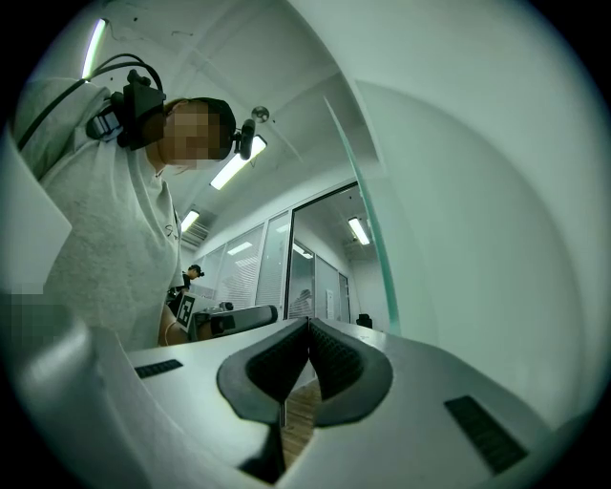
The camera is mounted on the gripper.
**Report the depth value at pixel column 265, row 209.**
2.2 metres.

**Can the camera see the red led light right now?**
No.

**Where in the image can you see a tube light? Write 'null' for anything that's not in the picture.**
column 235, row 170

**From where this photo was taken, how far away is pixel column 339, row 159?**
1.7 metres.

